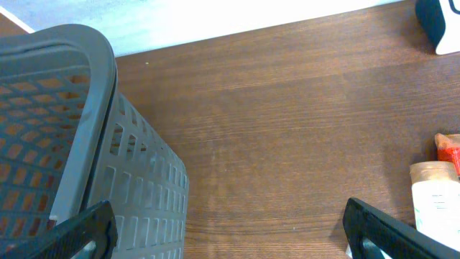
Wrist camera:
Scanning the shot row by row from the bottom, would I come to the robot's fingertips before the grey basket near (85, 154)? Yes
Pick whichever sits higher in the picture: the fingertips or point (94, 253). The fingertips
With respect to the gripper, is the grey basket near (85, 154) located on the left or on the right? Left
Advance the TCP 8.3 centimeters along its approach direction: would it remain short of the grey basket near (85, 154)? No
